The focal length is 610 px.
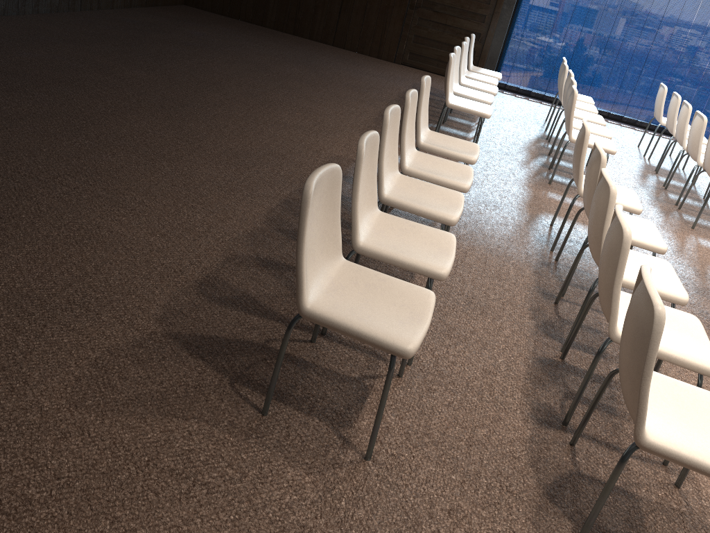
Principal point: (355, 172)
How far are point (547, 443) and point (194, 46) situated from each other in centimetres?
655

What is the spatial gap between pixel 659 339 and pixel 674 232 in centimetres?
389

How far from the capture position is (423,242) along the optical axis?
2865mm

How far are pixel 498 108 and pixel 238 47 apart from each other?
3.68 meters

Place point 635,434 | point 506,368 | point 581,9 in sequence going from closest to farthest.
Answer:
1. point 635,434
2. point 506,368
3. point 581,9

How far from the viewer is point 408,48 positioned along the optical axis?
981cm

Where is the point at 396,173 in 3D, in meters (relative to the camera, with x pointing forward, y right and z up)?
(3.58, 0.25, 0.00)

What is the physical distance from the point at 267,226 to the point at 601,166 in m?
1.97

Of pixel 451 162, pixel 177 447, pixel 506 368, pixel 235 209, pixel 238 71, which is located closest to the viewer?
pixel 177 447

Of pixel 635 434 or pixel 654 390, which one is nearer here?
pixel 635 434

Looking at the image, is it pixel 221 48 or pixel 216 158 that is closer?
pixel 216 158

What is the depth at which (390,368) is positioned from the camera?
6.75 feet

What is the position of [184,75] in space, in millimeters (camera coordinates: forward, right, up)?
(6372, -1785, 1019)

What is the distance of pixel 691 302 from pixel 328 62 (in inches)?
235

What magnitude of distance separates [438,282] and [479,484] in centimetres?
139

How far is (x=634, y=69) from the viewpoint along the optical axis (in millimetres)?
9188

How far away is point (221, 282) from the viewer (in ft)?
9.81

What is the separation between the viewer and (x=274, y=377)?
7.21 feet

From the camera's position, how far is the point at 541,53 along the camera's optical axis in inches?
374

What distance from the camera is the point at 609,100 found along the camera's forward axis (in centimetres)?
942

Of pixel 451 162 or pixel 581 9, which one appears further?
pixel 581 9

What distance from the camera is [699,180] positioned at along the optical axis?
718cm

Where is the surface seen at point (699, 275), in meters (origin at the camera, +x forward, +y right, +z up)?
(4.46, 2.53, -0.75)
